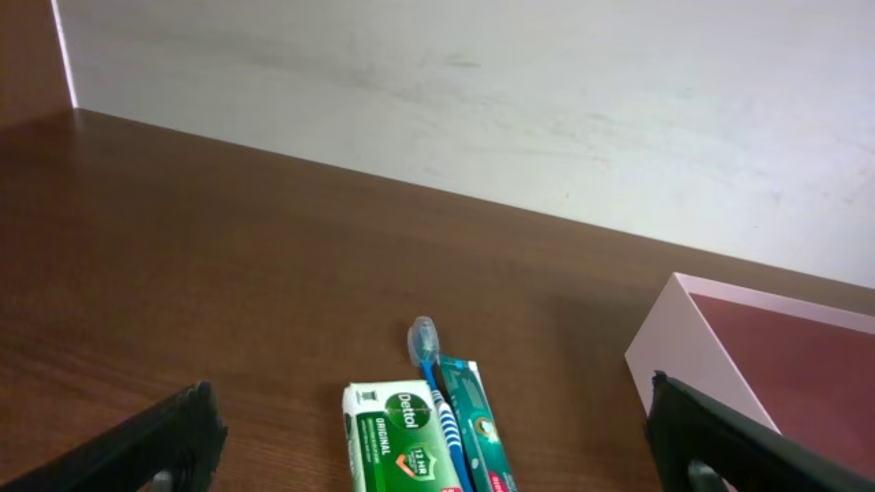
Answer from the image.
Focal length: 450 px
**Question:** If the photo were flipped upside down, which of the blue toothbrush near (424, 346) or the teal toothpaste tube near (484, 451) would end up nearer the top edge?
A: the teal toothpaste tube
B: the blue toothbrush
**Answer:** A

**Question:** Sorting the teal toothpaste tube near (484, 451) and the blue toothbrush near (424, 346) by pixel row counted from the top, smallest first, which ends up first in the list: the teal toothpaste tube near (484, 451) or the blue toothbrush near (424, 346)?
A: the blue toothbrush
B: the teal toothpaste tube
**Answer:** A

